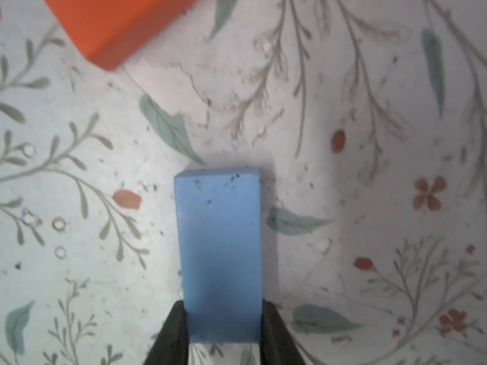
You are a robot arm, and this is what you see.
- Give the straight-line distance between the blue block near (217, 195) and the tool tip.
(1) 0.051 meters
(2) 0.035 meters
- (1)
